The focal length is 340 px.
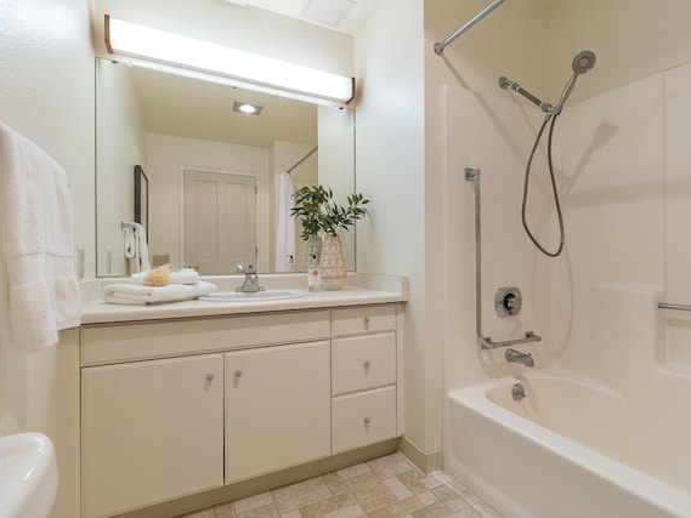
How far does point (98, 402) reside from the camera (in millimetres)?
1157

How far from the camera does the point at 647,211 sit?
1.47 metres

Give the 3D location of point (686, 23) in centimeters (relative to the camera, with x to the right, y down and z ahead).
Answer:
(141, -97, 135)

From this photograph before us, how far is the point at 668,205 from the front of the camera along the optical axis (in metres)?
1.41

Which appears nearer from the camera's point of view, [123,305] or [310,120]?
[123,305]

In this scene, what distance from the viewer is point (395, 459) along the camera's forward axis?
1643 mm

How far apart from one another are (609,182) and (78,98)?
2.35 metres

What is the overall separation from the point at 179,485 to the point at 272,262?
109cm

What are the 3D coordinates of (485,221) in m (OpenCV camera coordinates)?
(0.69, -0.18, 1.64)

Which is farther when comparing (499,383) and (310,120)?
(310,120)

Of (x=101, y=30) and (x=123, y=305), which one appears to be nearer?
(x=123, y=305)

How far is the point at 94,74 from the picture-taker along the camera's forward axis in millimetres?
1576

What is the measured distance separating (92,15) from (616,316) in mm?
2772

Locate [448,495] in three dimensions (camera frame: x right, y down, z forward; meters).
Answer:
(0.43, 0.97, 1.38)

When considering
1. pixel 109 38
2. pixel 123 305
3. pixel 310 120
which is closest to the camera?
pixel 123 305

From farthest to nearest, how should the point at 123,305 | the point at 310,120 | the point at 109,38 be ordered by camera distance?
the point at 310,120 > the point at 109,38 > the point at 123,305

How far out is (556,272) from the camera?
183 centimetres

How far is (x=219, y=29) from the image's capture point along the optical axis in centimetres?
184

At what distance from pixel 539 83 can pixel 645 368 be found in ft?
5.00

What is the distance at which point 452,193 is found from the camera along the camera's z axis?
5.12ft

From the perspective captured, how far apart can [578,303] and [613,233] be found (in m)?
0.39

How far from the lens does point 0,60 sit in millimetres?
745

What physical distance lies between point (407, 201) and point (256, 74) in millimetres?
1090
